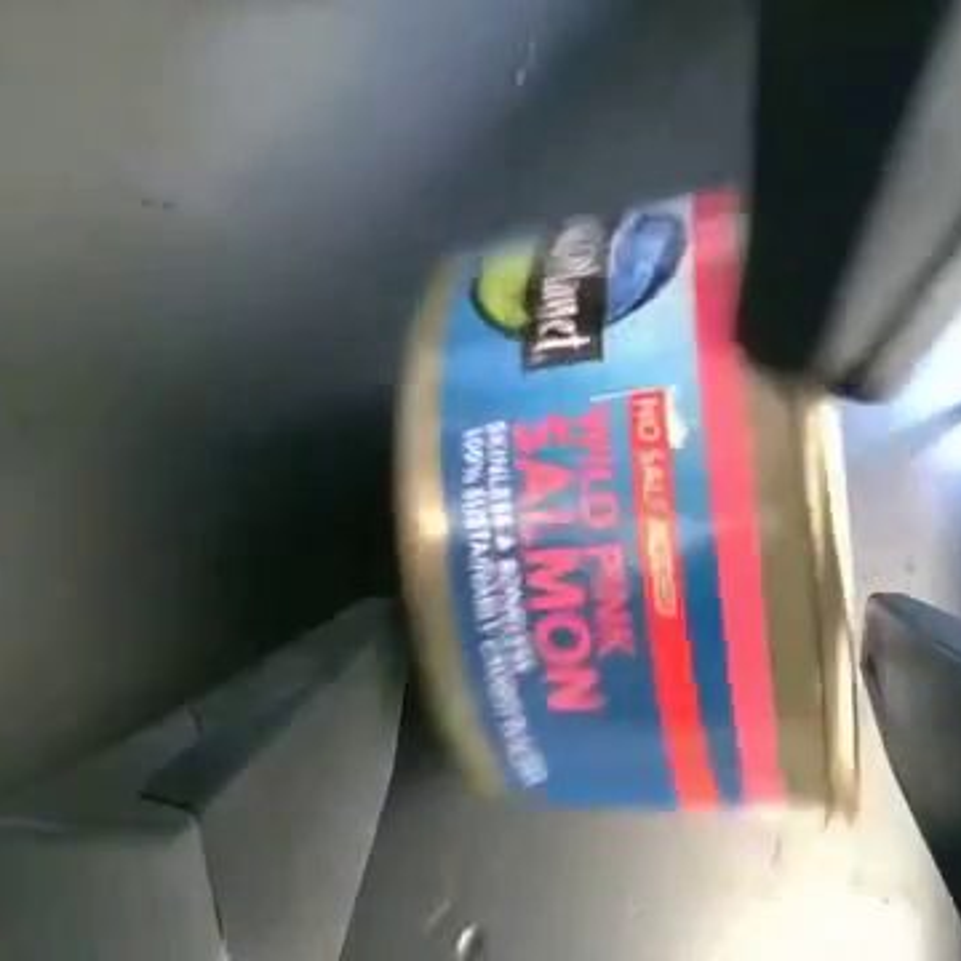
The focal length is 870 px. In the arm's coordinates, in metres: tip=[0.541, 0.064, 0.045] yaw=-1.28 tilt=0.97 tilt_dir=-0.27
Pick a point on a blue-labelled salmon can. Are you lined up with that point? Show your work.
Blue-labelled salmon can: pixel (612, 508)
Going straight down, the gripper lands at: (459, 685)
Offset right in the image ≈ -0.023 m (measured parallel to the ground, though from here the point appears right of the landing spot)
Offset up in the image ≈ 0.005 m
Image right, in the arm's axes = (cos(yaw), sin(yaw)) = (cos(-1.28), sin(-1.28)) = (0.287, -0.958)
Image up, in the arm's axes = (-sin(yaw), cos(yaw)) = (0.958, 0.287)
Move = offset right * image right + offset up * image up = -0.023 * (0.287, -0.958) + 0.005 * (0.958, 0.287) = (-0.002, 0.023) m
Goal = tip + move = (0.541, 0.064) + (-0.002, 0.023) = (0.539, 0.087) m
Length of the move = sqrt((-0.002)^2 + 0.023^2) = 0.023 m
Lined up (within 0.02 m)? 0.023 >= 0.02, so no
